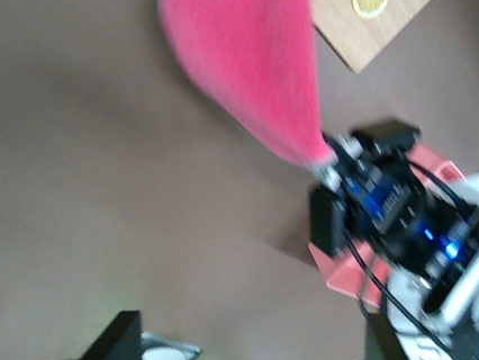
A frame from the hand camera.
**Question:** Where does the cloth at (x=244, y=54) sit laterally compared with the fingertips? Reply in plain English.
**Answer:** Roughly 0.021 m left.

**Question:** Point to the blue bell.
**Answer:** There isn't a blue bell in this view.

